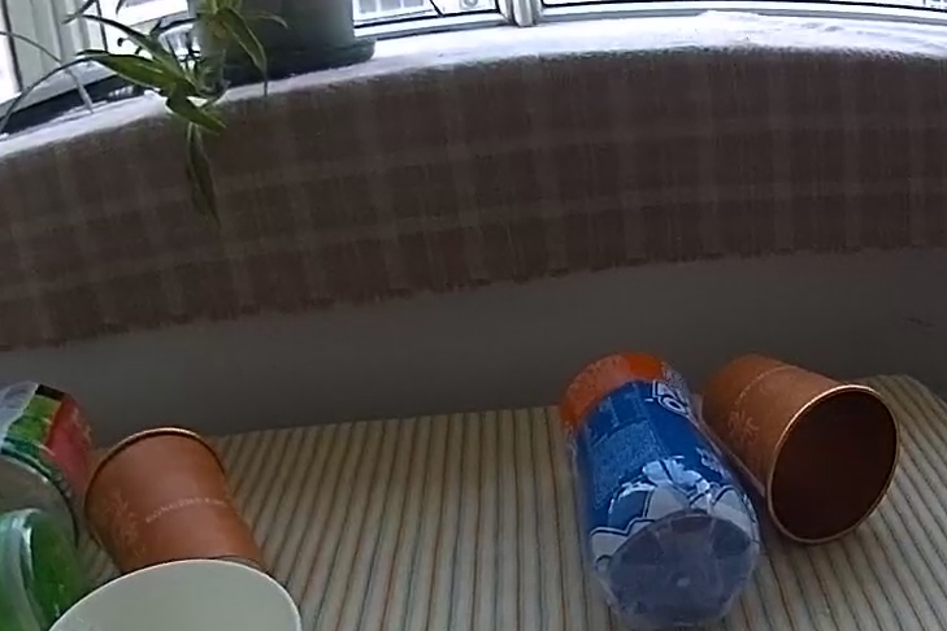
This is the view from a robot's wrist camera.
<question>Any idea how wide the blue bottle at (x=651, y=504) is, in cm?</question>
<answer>about 6cm</answer>
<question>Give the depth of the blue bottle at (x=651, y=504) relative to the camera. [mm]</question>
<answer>about 267mm</answer>
